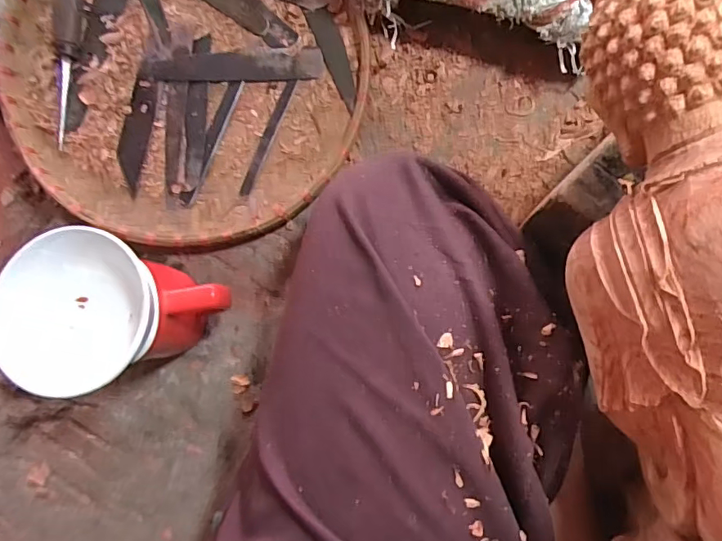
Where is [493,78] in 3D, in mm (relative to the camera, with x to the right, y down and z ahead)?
(106, -153, 404)

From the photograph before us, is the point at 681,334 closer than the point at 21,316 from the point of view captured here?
Yes

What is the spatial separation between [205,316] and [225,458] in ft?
0.371

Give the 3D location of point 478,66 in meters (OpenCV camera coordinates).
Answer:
(0.095, -0.163, 0.406)

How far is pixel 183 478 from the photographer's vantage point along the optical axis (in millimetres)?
429

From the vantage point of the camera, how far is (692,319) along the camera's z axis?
0.174 meters

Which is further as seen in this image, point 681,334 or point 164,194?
point 164,194

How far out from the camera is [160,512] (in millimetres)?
429

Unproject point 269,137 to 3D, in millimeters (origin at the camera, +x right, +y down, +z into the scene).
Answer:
(-73, -108, 429)

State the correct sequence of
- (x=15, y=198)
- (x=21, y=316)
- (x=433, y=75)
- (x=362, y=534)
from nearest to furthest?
(x=362, y=534) → (x=21, y=316) → (x=433, y=75) → (x=15, y=198)

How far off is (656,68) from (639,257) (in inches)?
2.59

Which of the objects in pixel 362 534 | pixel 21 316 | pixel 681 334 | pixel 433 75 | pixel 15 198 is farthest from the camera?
pixel 15 198

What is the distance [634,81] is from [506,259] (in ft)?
0.394

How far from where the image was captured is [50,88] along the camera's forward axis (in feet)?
1.458

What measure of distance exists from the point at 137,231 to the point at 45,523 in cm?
25.2

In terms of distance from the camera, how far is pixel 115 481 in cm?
43.9

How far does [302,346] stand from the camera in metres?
0.298

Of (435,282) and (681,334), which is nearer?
(681,334)

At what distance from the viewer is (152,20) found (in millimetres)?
440

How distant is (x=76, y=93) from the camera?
1.433 feet

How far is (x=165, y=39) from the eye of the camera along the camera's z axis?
1.443 feet

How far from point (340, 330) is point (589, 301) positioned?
0.134m
